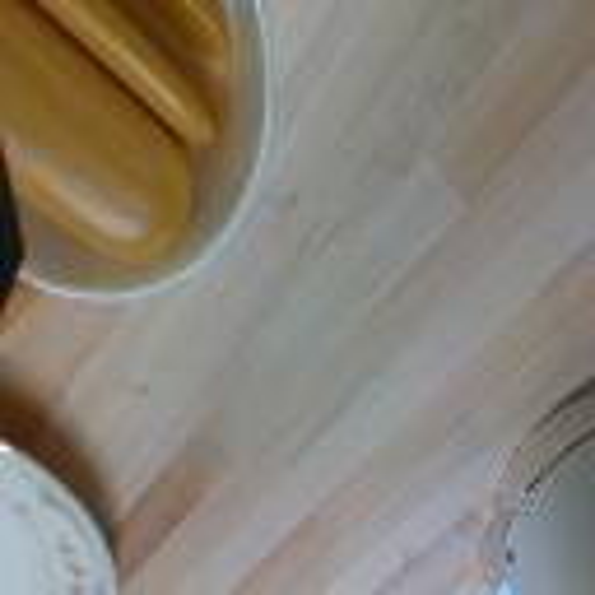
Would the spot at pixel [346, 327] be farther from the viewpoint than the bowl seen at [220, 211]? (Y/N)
Y
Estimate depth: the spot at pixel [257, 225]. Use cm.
25.3
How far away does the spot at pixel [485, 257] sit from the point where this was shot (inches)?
10.9
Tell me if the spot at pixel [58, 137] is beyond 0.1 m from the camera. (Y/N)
Y
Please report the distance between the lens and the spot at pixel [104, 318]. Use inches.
10.5
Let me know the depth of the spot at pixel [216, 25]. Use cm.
19.5
